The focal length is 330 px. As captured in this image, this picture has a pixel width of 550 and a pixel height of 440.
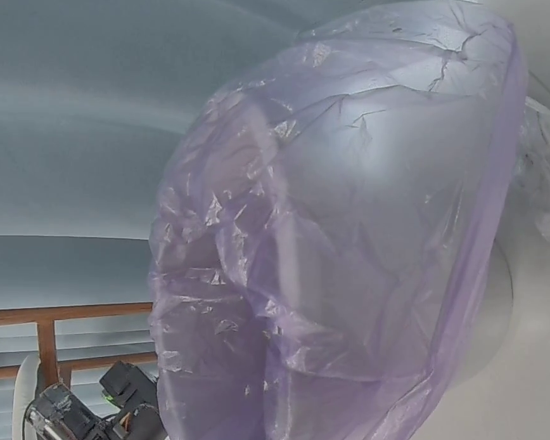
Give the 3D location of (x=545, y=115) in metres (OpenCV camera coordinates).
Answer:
(0.150, -0.072, 0.152)

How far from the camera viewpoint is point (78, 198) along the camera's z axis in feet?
1.351

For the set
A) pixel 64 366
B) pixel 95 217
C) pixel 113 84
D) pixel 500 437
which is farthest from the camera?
pixel 64 366

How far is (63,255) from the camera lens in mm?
486

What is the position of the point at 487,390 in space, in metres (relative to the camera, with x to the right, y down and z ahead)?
(0.189, 0.149, 0.226)

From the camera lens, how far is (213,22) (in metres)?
0.344

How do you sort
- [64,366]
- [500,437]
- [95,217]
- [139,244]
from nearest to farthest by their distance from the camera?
[500,437] < [95,217] < [139,244] < [64,366]

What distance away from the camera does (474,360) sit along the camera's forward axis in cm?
24.4

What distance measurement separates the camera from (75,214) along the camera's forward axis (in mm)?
411

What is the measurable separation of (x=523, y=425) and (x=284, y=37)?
0.477 metres

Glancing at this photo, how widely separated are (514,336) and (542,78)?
0.243 m

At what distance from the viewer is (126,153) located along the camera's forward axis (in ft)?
1.427

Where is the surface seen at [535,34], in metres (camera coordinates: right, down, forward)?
(0.235, -0.203, 0.249)

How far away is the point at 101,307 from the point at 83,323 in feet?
0.544

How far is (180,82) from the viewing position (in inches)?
13.07

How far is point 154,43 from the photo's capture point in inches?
12.46

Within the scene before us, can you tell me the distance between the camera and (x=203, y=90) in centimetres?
34.4

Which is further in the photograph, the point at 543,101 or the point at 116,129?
the point at 116,129

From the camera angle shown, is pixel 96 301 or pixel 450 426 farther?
pixel 96 301

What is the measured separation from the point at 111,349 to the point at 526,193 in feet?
2.975

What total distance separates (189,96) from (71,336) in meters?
0.628

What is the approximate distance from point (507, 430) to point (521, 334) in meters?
0.091

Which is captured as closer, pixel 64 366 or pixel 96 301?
pixel 96 301
